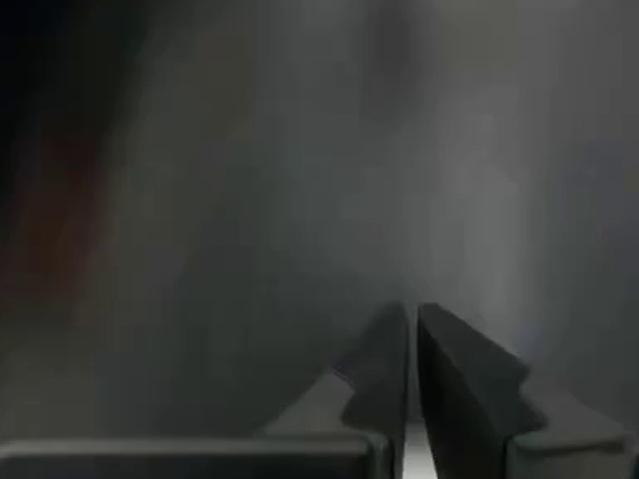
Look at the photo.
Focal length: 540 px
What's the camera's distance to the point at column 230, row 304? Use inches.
It's about 9.1in away.
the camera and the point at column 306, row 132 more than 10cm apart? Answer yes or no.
Yes
